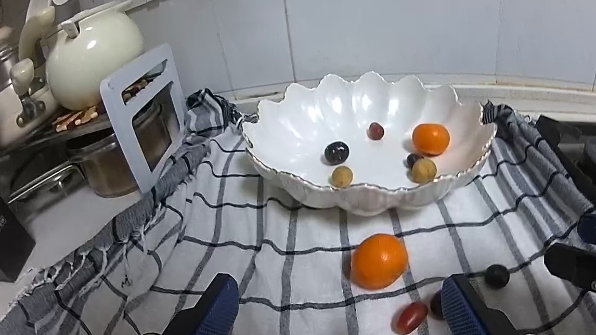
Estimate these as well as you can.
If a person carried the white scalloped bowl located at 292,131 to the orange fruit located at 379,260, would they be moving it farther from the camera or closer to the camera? Closer.
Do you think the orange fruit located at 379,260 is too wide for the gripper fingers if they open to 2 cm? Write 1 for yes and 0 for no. 1
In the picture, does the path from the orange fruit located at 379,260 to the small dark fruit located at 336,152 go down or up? Up.
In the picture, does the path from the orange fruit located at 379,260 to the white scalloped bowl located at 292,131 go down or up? Up.
